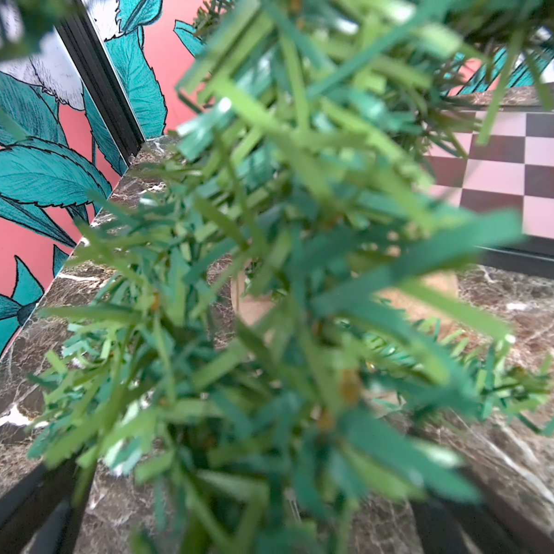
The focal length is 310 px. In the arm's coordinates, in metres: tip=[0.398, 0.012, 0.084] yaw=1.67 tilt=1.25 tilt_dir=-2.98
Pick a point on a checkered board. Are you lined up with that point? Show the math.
Checkered board: pixel (542, 171)
Where the gripper would land, going straight down: (276, 496)
Error right in the picture ≈ 0.186 m
Error up in the picture ≈ 0.147 m
Picture right, in the arm's axes = (cos(yaw), sin(yaw)) = (cos(1.67), sin(1.67)) = (-0.099, 0.995)
Picture up, in the arm's axes = (-sin(yaw), cos(yaw)) = (-0.995, -0.099)
Move = error right * picture right + error up * picture up = 0.186 * (-0.099, 0.995) + 0.147 * (-0.995, -0.099) = (-0.165, 0.171) m
Target = tip + move = (0.398, 0.012) + (-0.165, 0.171) = (0.233, 0.183) m
Length of the move = sqrt((-0.165)^2 + 0.171^2) = 0.238 m
Lined up (within 0.02 m)? 0.238 >= 0.02, so no
